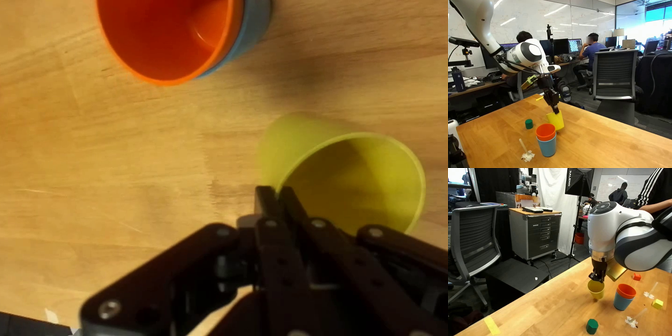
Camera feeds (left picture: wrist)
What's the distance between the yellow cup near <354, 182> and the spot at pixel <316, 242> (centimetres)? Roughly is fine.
around 11cm

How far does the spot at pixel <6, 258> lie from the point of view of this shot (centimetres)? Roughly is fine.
around 50cm

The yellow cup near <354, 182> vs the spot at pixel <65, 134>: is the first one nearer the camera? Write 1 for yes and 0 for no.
1

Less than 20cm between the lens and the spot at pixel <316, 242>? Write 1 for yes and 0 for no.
1

